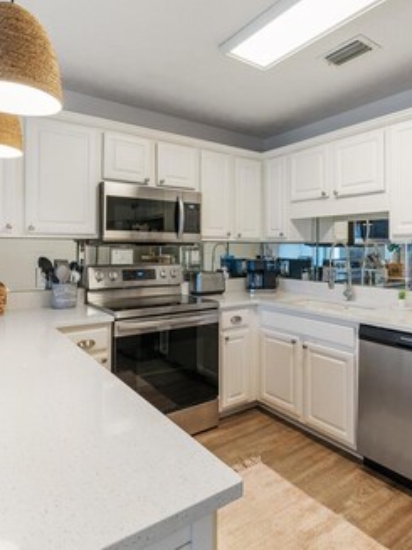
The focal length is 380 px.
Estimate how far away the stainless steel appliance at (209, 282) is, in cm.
312.9
